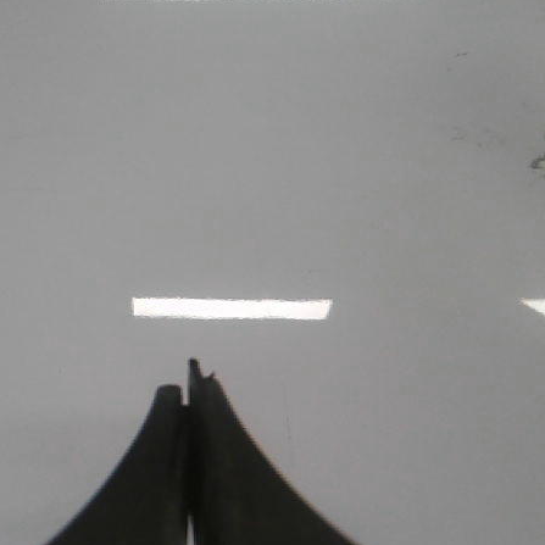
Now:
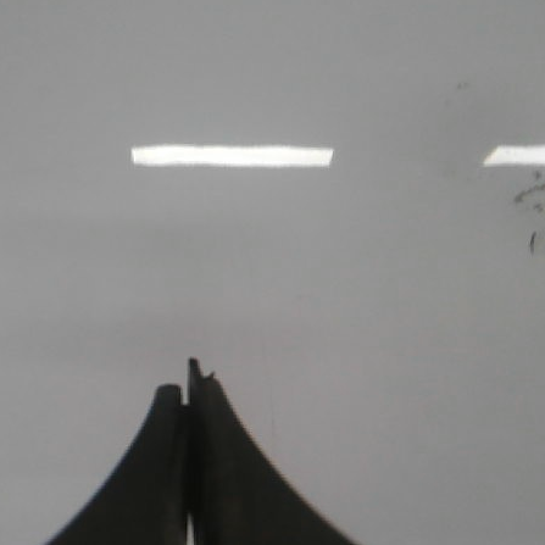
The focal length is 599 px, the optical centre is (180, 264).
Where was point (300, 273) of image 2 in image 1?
[309, 240]
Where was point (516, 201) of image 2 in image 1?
[533, 168]
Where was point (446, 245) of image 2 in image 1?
[465, 211]
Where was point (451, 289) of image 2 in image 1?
[476, 259]
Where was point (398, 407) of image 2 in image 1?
[431, 396]
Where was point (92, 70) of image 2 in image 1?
[91, 39]
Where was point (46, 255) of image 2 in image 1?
[33, 219]
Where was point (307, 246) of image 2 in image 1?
[315, 212]
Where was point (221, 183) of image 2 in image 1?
[221, 147]
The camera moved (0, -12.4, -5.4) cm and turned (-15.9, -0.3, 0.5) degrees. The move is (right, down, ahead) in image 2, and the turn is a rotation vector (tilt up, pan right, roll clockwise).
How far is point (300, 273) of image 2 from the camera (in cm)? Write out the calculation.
Same point in image 1: (309, 240)
Lens distortion: small
Corrected for the turn = (309, 240) rotated by (15.9, 0.3, -0.5) degrees = (318, 66)
Parallax in y = 66 − 273 = -207 px
Pixels from centre = 66 − 264 = -198 px
Depth = (focal length × move down − pixels from centre × move ahead) / parallax = (599 × (-12.4) − (-198) × (-5.4)) / (-207) = (-7427.6 − 1069.2) / (-207) = -8496.8 / (-207) = 41.0 cm
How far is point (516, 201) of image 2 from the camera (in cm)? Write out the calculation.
Same point in image 1: (533, 168)
Lens distortion: small
Corrected for the turn = (533, 168) rotated by (15.9, 0.3, -0.5) degrees = (568, -20)
Parallax in y = -20 − 201 = -221 px
Pixels from centre = -20 − 264 = -284 px
Depth = (focal length × move down − pixels from centre × move ahead) / parallax = (599 × (-12.4) − (-284) × (-5.4)) / (-221) = (-7427.6 − 1533.6) / (-221) = -8961.2 / (-221) = 40.5 cm
